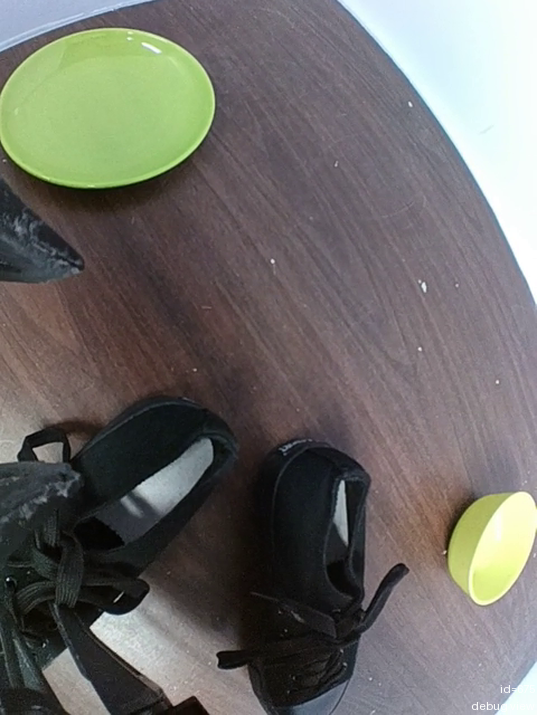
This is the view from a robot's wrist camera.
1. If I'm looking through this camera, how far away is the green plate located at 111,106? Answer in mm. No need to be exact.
206 mm.
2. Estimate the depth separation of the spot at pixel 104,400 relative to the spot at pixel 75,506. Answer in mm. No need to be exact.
55 mm.
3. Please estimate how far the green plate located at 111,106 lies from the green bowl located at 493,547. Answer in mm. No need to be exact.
517 mm.
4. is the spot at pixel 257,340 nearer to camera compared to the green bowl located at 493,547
Yes.
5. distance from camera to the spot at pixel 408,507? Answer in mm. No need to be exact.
287 mm.
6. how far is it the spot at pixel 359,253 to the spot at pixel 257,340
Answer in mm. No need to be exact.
111 mm.
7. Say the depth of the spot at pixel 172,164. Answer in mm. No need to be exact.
210 mm.
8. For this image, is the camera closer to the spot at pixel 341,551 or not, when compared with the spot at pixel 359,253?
Yes.
